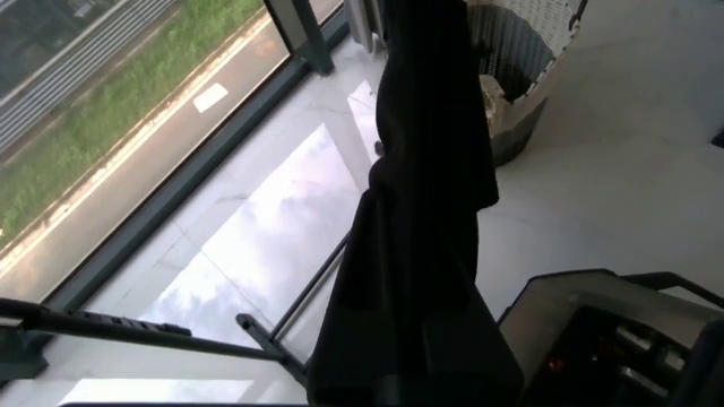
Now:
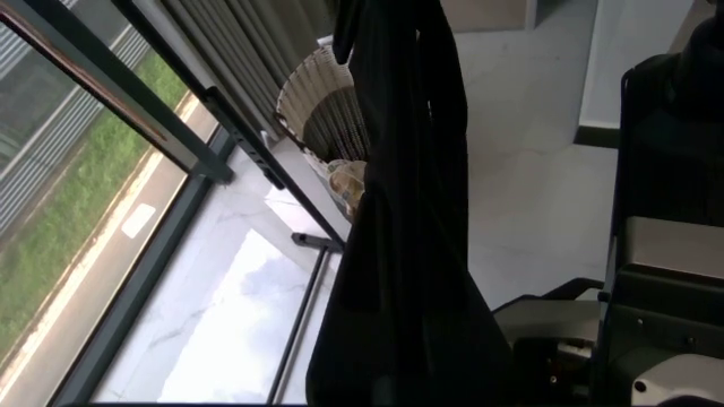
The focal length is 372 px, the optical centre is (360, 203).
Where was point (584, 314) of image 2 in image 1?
[662, 308]
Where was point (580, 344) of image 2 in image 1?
[643, 334]
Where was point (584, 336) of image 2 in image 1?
[655, 326]
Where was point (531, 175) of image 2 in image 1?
[643, 159]
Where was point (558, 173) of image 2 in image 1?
[674, 165]
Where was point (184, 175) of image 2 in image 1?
[285, 55]
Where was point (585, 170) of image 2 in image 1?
[708, 170]
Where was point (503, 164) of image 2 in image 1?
[617, 139]
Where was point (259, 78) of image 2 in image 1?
out of view
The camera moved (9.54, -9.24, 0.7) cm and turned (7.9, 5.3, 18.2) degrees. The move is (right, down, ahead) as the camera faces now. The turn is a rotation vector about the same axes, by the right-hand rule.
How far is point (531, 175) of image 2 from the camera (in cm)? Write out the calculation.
Same point in image 1: (643, 159)
Lens distortion: small
Corrected for the turn = (643, 159) rotated by (-7.9, -5.3, -18.2) degrees = (570, 137)
Disparity in x = 570 − 531 = 39 px
Pixels from centre = 570 − 360 = 210 px
Depth = (focal length × move right − pixels from centre × move ahead) ÷ disparity = (372 × 9.54 − 210 × 0.7) ÷ 39 = (3548.88 − 147) ÷ 39 = 3401.88 ÷ 39 = 87.2 cm
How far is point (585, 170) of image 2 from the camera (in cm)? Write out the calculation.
Same point in image 1: (708, 170)
Lens distortion: small
Corrected for the turn = (708, 170) rotated by (-7.9, -5.3, -18.2) degrees = (626, 129)
Disparity in x = 626 − 585 = 41 px
Pixels from centre = 626 − 360 = 266 px
Depth = (focal length × move right − pixels from centre × move ahead) ÷ disparity = (372 × 9.54 − 266 × 0.7) ÷ 41 = (3548.88 − 186.2) ÷ 41 = 3362.68 ÷ 41 = 82.0 cm
